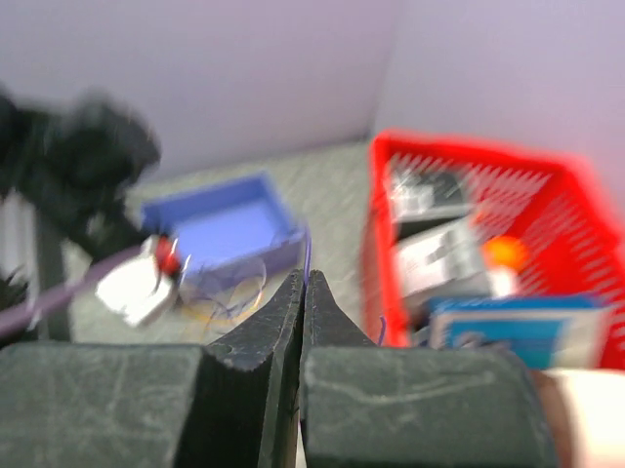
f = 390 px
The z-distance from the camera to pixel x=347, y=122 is 91.1 cm.
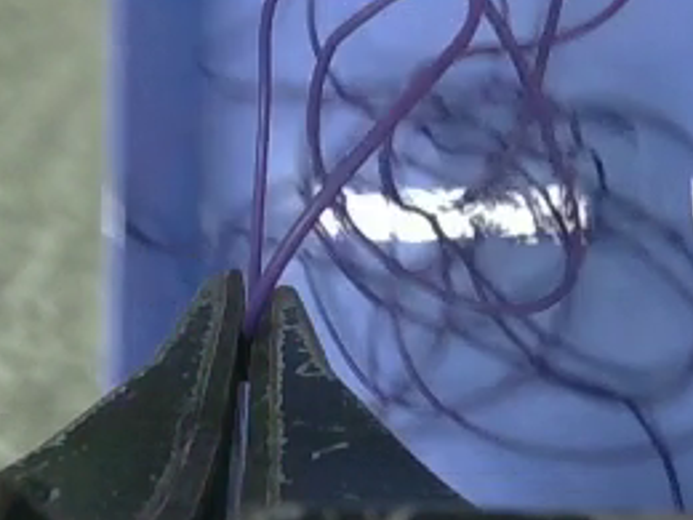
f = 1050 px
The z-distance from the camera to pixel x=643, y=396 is 30.1 cm.
